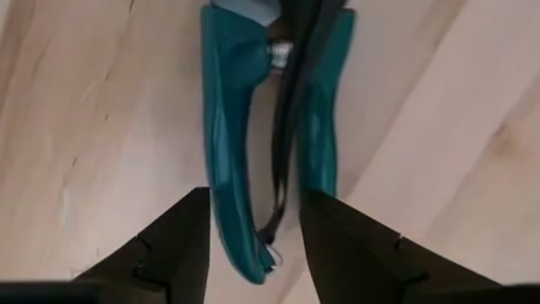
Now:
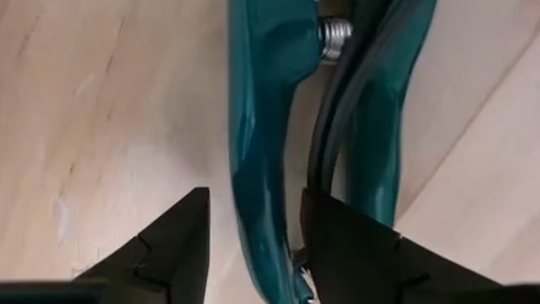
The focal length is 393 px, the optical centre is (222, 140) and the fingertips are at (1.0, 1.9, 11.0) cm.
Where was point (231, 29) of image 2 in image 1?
[204, 48]
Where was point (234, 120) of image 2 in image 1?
[207, 120]
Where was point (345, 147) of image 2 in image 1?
[295, 137]
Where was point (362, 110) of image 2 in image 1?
[305, 108]
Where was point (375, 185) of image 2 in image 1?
[320, 166]
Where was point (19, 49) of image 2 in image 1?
[36, 62]
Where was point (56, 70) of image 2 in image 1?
[65, 80]
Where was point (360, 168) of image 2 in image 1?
[307, 153]
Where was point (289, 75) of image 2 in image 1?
[248, 82]
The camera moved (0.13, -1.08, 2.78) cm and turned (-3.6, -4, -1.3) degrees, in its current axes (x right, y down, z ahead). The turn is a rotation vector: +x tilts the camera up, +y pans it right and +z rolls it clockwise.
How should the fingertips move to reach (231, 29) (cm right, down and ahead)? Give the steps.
Match in image 1: (204, 48)
Lens distortion: small
Corrected for the turn = (204, 48) rotated by (3.6, 4, 1.3) degrees = (234, 22)
Shift in y = 22 - 29 = -7 px, too small to triangulate
Estimated depth ≈ 9.0 cm
Right of the camera = (x - centre x) · depth / focal length = (231 - 222) · 9.0 / 393 = 0.2 cm
Down from the camera = (y - centre y) · depth / focal length = (29 - 140) · 9.0 / 393 = -2.5 cm
From the fingertips = (right, down, depth) - fingertips = (0.2, -2.5, 9.0) - (1.0, 1.9, 11.0) = (-0.8, -4.4, -2.0) cm
Between the fingers? no
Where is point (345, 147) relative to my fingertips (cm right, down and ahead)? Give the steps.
Match in image 1: (295, 137)
Lens distortion: small
Corrected for the turn = (295, 137) rotated by (3.6, 4, 1.3) degrees = (324, 114)
Shift in y = 114 - 147 = -33 px
Pixels from centre = 114 - 140 = -26 px
Depth = (focal length · move down - pixels from centre · move ahead) / shift = (393 · (-1.08) - (-26) · 2.78) / (-33) = (-424.44 - (-72.28)) / (-33) = -352.16 / (-33) = 10.7 cm
Right of the camera = (x - centre x) · depth / focal length = (345 - 222) · 10.7 / 393 = 3.3 cm
Down from the camera = (y - centre y) · depth / focal length = (147 - 140) · 10.7 / 393 = 0.2 cm
From the fingertips = (right, down, depth) - fingertips = (3.3, 0.2, 10.7) - (1.0, 1.9, 11.0) = (2.3, -1.7, -0.3) cm
Between the fingers? maybe
